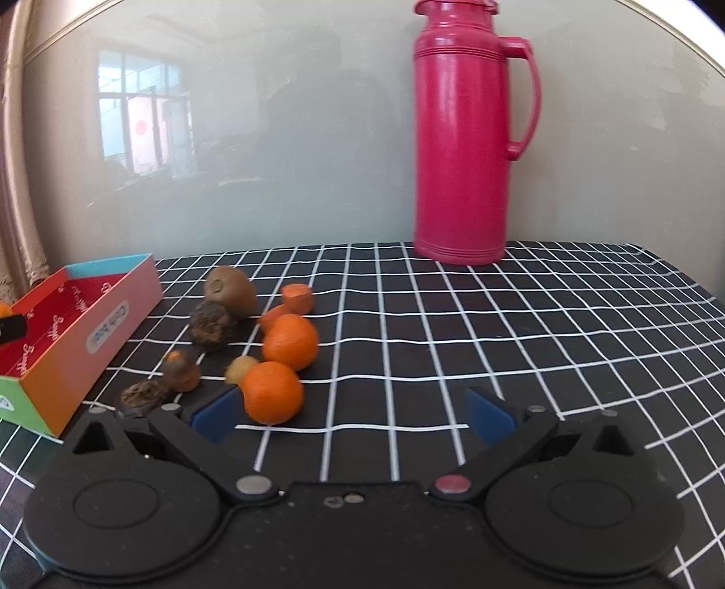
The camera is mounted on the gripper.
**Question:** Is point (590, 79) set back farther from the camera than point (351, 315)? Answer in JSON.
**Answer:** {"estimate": true}

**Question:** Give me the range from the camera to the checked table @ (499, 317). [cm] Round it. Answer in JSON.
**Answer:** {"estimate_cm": 31}

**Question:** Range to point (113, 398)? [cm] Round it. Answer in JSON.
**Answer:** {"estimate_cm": 22}

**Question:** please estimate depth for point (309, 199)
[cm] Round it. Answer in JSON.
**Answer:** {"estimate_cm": 52}

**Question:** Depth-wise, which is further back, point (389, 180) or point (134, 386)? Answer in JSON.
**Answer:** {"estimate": "point (389, 180)"}

